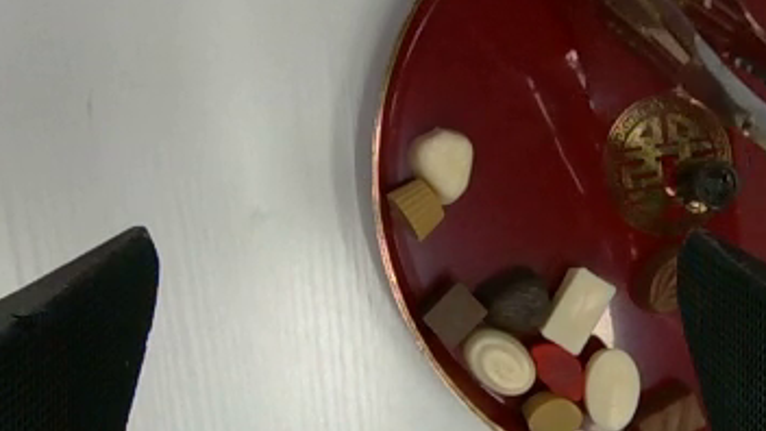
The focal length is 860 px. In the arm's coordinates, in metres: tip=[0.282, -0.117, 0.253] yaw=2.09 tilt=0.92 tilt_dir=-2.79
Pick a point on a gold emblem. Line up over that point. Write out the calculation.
Gold emblem: at (666, 131)
Spot straight below the gripper: (302, 203)
Error right in the picture ~ 0.176 m
Error up in the picture ~ 0.034 m
Picture right, in the arm's axes = (cos(yaw), sin(yaw)) = (cos(2.09), sin(2.09)) = (-0.496, 0.868)
Picture up, in the arm's axes = (-sin(yaw), cos(yaw)) = (-0.868, -0.496)
Move = error right * picture right + error up * picture up = 0.176 * (-0.496, 0.868) + 0.034 * (-0.868, -0.496) = (-0.117, 0.136) m
New position = tip + move = (0.282, -0.117) + (-0.117, 0.136) = (0.165, 0.019) m
Distance to move = sqrt((-0.117)**2 + 0.136**2) = 0.179 m
Lined up before the move (within 0.02 m)? 0.179 >= 0.02, so no
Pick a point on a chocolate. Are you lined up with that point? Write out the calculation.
Chocolate: at (460, 312)
Spot straight below the gripper: (302, 203)
Error right in the picture ~ 0.069 m
Error up in the picture ~ -0.047 m
Picture right, in the arm's axes = (cos(yaw), sin(yaw)) = (cos(2.09), sin(2.09)) = (-0.496, 0.868)
Picture up, in the arm's axes = (-sin(yaw), cos(yaw)) = (-0.868, -0.496)
Move = error right * picture right + error up * picture up = 0.069 * (-0.496, 0.868) + (-0.047) * (-0.868, -0.496) = (0.007, 0.083) m
New position = tip + move = (0.282, -0.117) + (0.007, 0.083) = (0.289, -0.034) m
Distance to move = sqrt(0.007**2 + 0.083**2) = 0.083 m
Lined up (within 0.02 m)? 0.083 >= 0.02, so no
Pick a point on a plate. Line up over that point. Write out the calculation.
Plate: at (508, 62)
Spot straight below the gripper: (302, 203)
Error right in the picture ~ 0.094 m
Error up in the picture ~ 0.066 m
Picture right, in the arm's axes = (cos(yaw), sin(yaw)) = (cos(2.09), sin(2.09)) = (-0.496, 0.868)
Picture up, in the arm's axes = (-sin(yaw), cos(yaw)) = (-0.868, -0.496)
Move = error right * picture right + error up * picture up = 0.094 * (-0.496, 0.868) + 0.066 * (-0.868, -0.496) = (-0.104, 0.049) m
New position = tip + move = (0.282, -0.117) + (-0.104, 0.049) = (0.178, -0.068) m
Distance to move = sqrt((-0.104)**2 + 0.049**2) = 0.115 m
Lined up before the move (within 0.02 m)? 0.115 >= 0.02, so no
